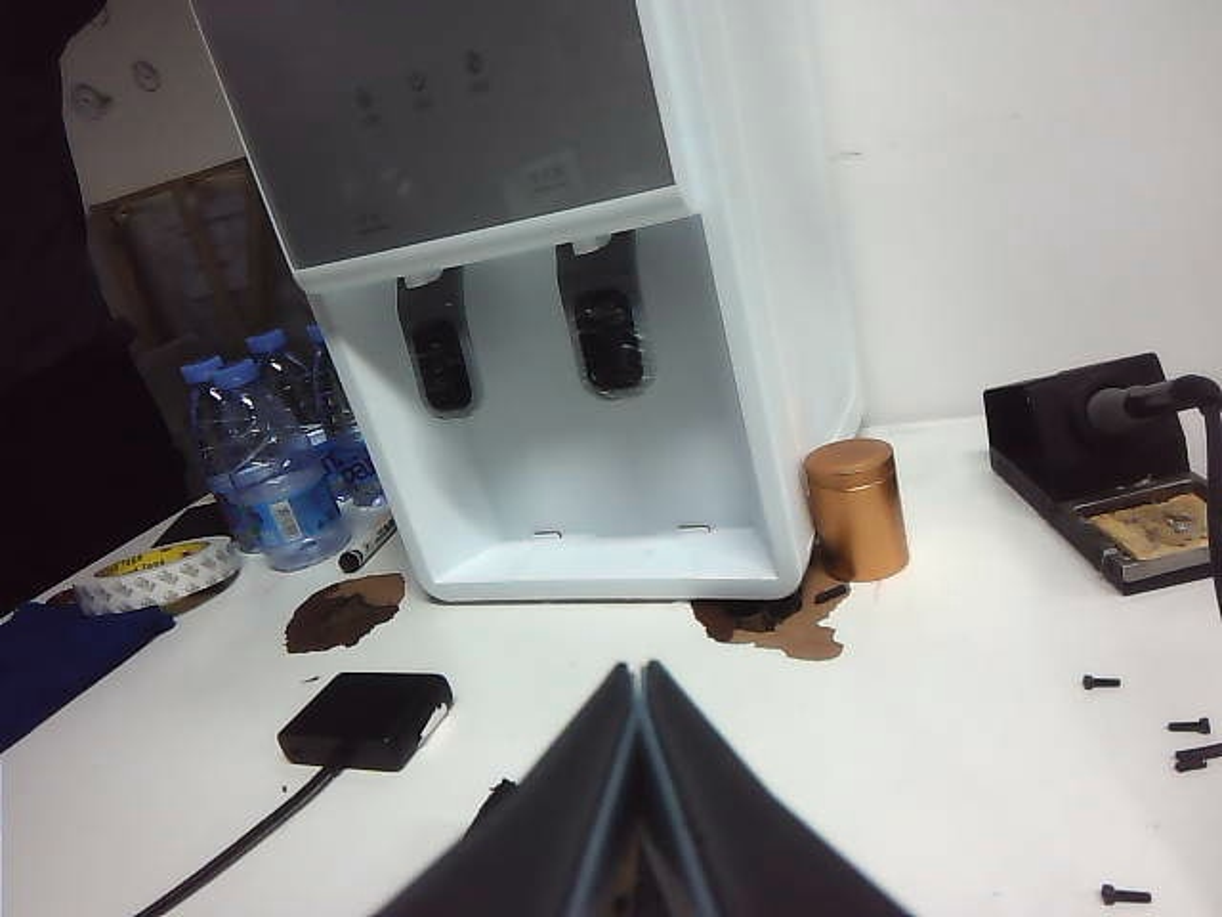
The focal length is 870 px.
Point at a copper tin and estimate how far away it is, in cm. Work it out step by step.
Pixel: (852, 509)
Endpoints: (844, 439), (866, 581)
Span in pixels = √((866 − 844)² + (581 − 439)²) = 144 px
Real span ≈ 7.6 cm
Depth = focal length × real span ÷ span in pixels = 870 × 7.6 ÷ 144 = 45.9 cm
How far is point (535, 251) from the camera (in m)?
0.450
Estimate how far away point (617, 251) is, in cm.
41.7
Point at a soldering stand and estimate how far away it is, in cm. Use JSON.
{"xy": [1096, 469], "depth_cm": 45.4}
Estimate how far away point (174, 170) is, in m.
2.371
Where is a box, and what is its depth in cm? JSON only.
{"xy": [365, 719], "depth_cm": 42.1}
